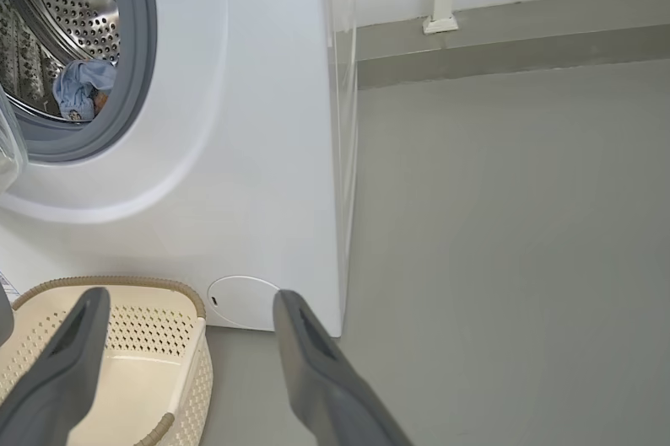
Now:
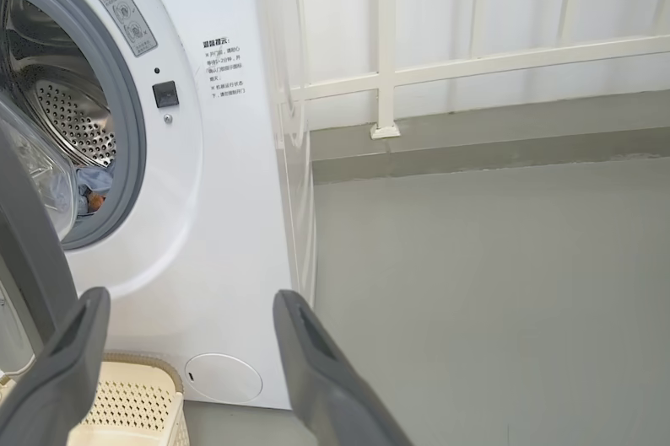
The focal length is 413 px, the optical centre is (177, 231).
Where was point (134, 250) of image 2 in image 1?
[146, 159]
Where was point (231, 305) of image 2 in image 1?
[261, 221]
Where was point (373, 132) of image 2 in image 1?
[426, 26]
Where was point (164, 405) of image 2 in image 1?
[186, 331]
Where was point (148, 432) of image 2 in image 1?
[169, 358]
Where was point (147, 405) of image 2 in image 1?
[167, 331]
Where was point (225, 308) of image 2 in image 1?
[254, 225]
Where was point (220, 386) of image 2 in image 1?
[246, 311]
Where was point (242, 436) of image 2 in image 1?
[270, 362]
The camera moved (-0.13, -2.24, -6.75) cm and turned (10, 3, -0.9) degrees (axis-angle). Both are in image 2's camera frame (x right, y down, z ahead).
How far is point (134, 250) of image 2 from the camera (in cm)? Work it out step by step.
Match in image 1: (146, 159)
Lens distortion: small
With the camera's turn undone = (146, 159) rotated by (-10, -3, 0.9) degrees = (125, 231)
Parallax in y = 231 - 250 = -19 px
Pixels from centre = 231 - 231 = 0 px
Depth = (focal length × move down - pixels from centre × move ahead) / parallax = (413 × (-2.24) - 0 × (-6.75)) / (-19) = (-925.12 - 0) / (-19) = -925.12 / (-19) = 48.7 cm
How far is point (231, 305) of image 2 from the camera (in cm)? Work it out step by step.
Match in image 1: (261, 221)
Lens distortion: small
With the camera's turn undone = (261, 221) rotated by (-10, -3, 0.9) degrees = (239, 294)
Parallax in y = 294 - 305 = -11 px
Pixels from centre = 294 - 231 = 63 px
Depth = (focal length × move down - pixels from centre × move ahead) / parallax = (413 × (-2.24) - 63 × (-6.75)) / (-11) = (-925.12 - (-425.25)) / (-11) = -499.87 / (-11) = 45.4 cm
